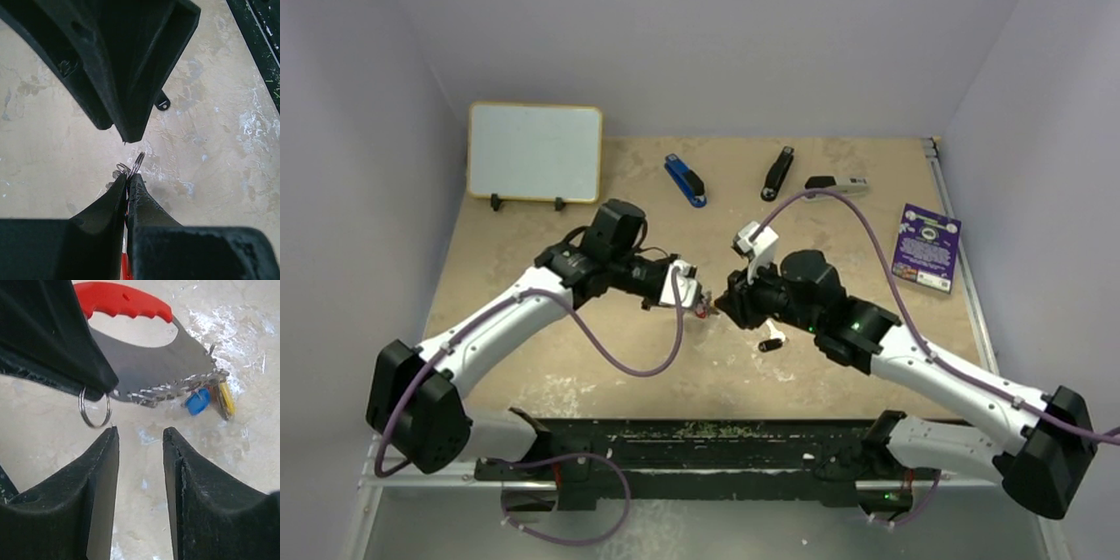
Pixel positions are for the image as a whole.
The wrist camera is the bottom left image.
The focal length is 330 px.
How far across, left or right, is the red fob at (124, 300) from the jaws (cm)?
It's 0.6 centimetres left.
If I'm looking through this camera, how far away is the red fob at (124, 300) (cm)?
Around 19.2 centimetres.
